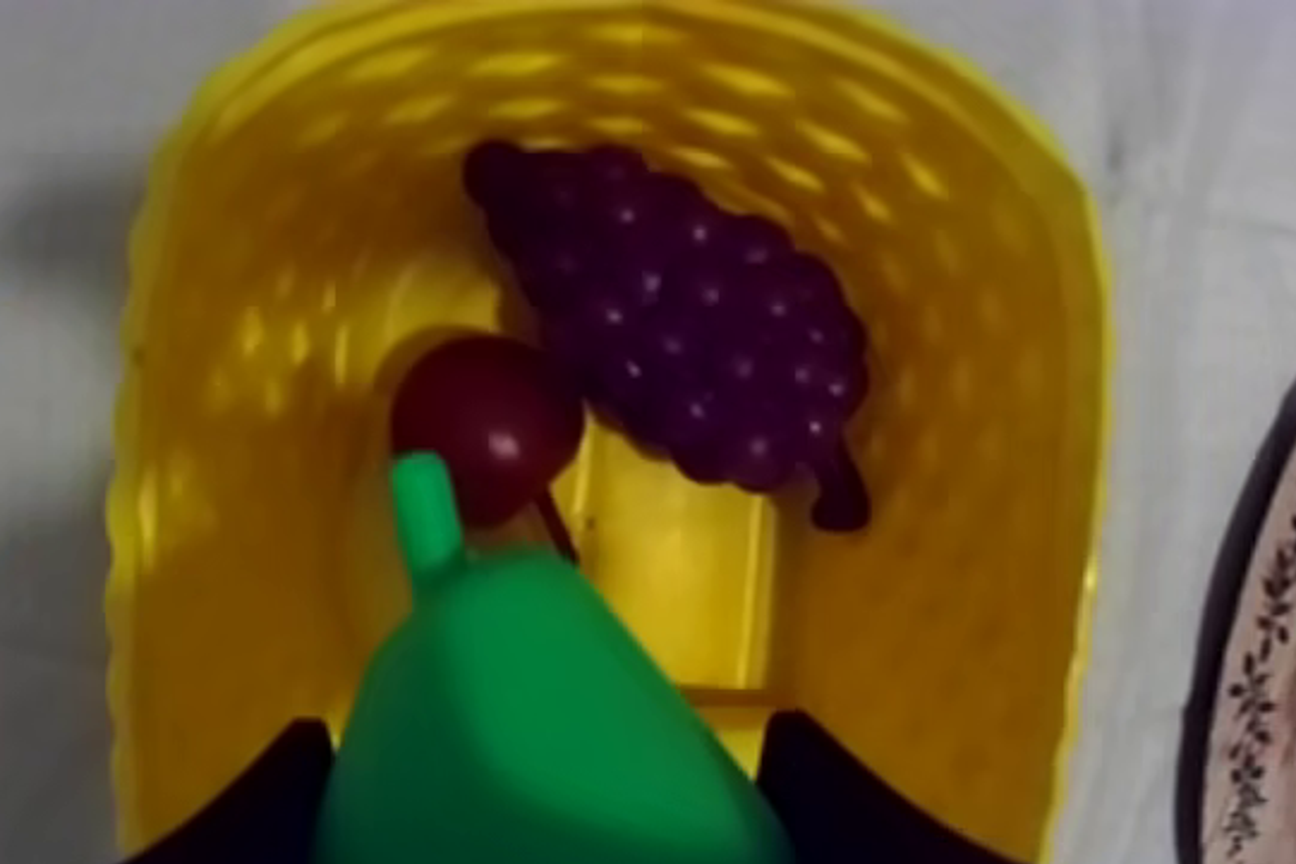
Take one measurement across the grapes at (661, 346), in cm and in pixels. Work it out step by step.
Actual size ≈ 6.3 cm
Endpoints: (618, 430), (731, 213)
Size in the image = √((731 - 618)² + (430 - 213)²) = 245 px
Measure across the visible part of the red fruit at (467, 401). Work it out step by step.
Actual size ≈ 4.5 cm
Endpoints: (424, 357), (547, 484)
Size in the image = √((547 - 424)² + (484 - 357)²) = 177 px
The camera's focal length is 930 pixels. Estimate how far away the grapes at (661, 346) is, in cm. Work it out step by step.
Distance = focal length · actual size / size in the image = 930 · 6.3 / 245 = 23.9 cm
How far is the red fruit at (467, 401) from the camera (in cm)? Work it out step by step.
Distance = focal length · actual size / size in the image = 930 · 4.5 / 177 = 23.6 cm
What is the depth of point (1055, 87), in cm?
26.0
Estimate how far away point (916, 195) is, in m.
0.191
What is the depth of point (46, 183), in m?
0.270
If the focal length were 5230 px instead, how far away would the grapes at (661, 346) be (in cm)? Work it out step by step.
Distance = focal length · actual size / size in the image = 5230 · 6.3 / 245 = 134.5 cm
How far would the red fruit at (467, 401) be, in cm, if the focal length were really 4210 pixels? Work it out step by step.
Distance = focal length · actual size / size in the image = 4210 · 4.5 / 177 = 107.0 cm
